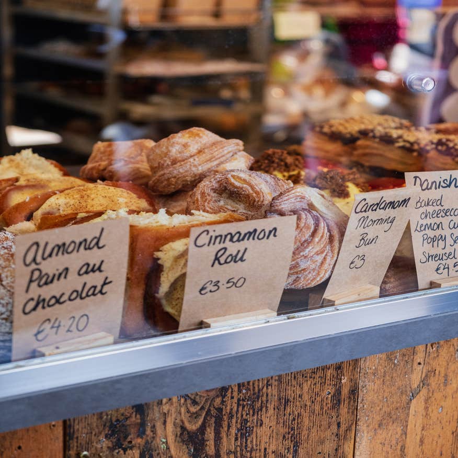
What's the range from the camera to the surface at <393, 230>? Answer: 88.1 centimeters
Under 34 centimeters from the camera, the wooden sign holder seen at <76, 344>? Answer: No
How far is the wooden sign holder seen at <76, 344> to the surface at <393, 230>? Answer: 29.1 centimeters
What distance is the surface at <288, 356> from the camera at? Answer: 82.0 centimeters
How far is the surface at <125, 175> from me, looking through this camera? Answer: 99.6 centimeters
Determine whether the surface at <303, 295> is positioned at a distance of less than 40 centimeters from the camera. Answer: No
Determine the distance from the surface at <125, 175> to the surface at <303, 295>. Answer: 23.9 centimeters
